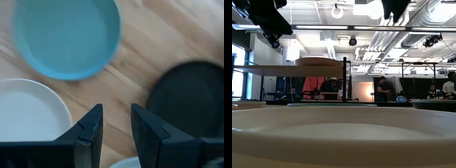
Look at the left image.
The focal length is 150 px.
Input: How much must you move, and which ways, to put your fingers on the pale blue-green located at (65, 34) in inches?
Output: left: 3.1in, up: 1.7in, forward: 7.7in
